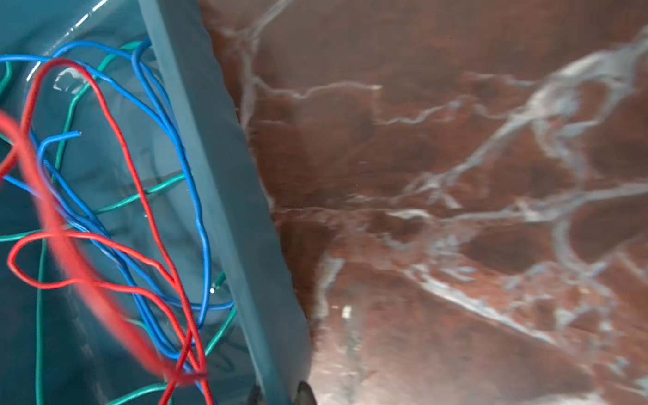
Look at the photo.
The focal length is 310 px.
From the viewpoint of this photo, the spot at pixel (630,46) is 0.12 meters away.
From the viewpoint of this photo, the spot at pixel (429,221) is 0.14 meters away.
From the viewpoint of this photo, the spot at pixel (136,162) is 0.16 meters away.
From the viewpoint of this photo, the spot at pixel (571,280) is 0.13 meters away.
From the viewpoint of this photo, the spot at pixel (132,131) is 0.16 meters away.
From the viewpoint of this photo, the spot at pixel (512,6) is 0.13 meters away.
